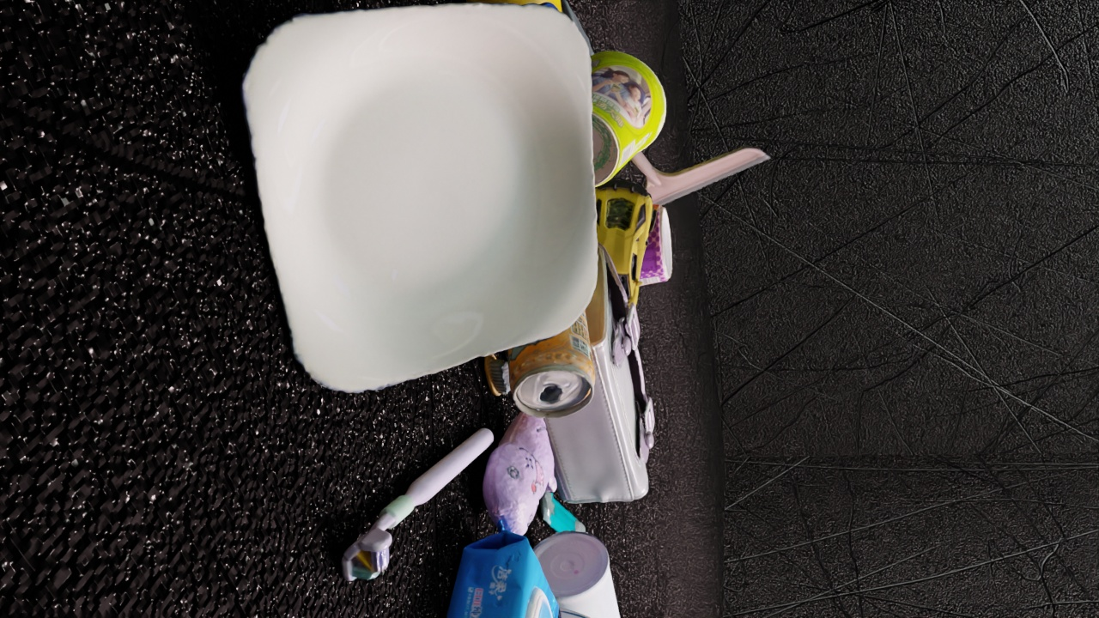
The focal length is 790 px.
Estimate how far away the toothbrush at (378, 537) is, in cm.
44.6
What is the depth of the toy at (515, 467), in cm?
56.1
